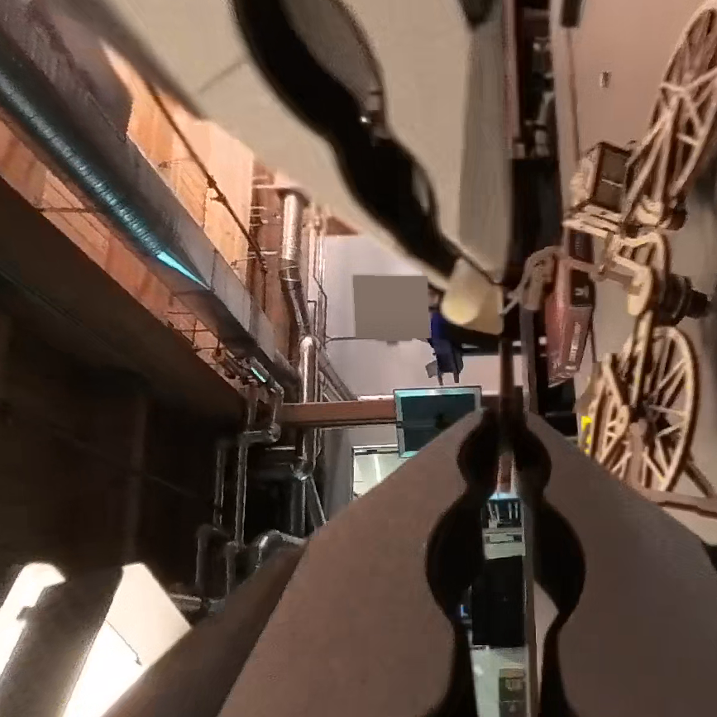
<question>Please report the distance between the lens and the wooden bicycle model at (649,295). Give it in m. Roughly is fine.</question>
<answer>The depth is 0.21 m.</answer>
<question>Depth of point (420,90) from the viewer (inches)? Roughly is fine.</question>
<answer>The depth is 5 in.</answer>
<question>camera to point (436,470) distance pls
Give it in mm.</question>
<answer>109 mm.</answer>
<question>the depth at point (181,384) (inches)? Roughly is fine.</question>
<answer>Roughly 196 in from the viewpoint.</answer>
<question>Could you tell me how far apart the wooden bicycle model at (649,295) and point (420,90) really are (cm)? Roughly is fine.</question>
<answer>Approximately 11 cm.</answer>
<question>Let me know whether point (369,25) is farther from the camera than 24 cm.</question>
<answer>No</answer>
